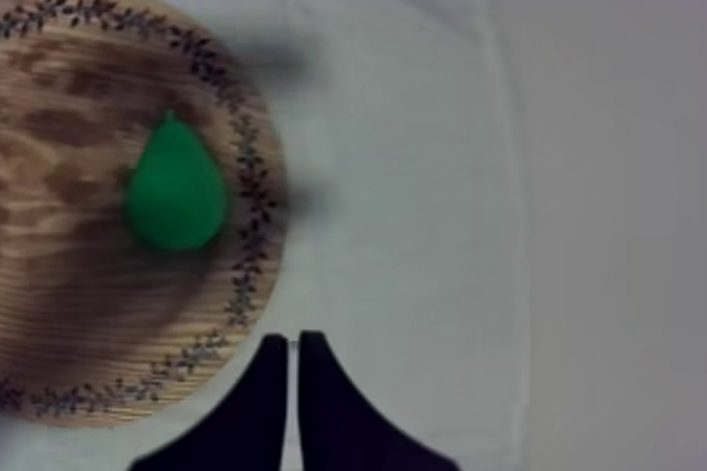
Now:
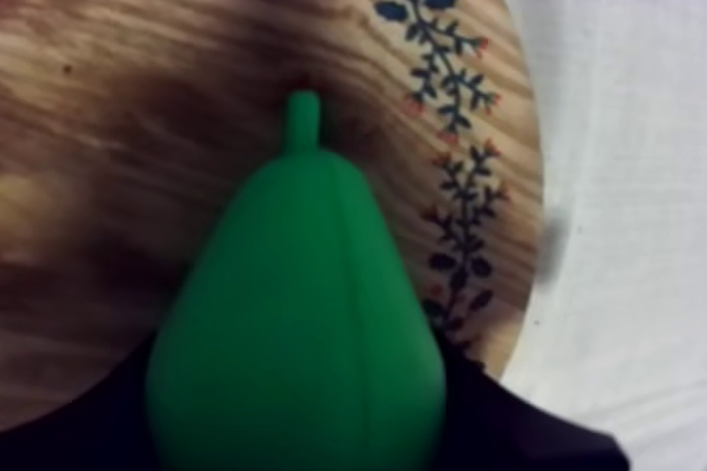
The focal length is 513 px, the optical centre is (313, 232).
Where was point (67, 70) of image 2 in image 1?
[104, 109]
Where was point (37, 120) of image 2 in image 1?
[94, 126]
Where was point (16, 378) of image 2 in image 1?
[79, 237]
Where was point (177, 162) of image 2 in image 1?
[143, 135]
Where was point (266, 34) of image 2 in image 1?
[166, 91]
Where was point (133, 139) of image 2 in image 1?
[128, 130]
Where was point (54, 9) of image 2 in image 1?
[99, 90]
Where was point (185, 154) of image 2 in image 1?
[145, 132]
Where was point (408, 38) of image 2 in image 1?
[209, 85]
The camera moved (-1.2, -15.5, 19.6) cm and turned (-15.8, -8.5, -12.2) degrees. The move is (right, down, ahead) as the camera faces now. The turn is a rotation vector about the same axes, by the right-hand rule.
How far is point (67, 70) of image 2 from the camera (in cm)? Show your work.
Match in image 1: (104, 109)
Lens distortion: too large to triangulate
Depth ≈ 9.8 cm
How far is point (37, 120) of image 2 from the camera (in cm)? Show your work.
Match in image 1: (94, 126)
Lens distortion: too large to triangulate
Depth ≈ 10.1 cm
